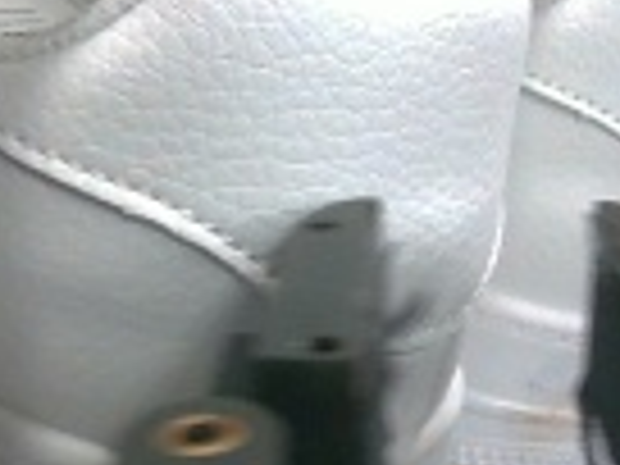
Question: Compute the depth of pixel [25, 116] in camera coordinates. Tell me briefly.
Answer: Roughly 115 millimeters from the viewpoint.

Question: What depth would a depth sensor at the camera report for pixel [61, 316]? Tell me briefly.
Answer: Estimated at 126 millimeters.

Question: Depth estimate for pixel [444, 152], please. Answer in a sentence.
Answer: That's 125 millimeters.

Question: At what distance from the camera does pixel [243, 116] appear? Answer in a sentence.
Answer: That's 107 millimeters.

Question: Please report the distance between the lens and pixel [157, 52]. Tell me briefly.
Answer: 103 millimeters, roughly.

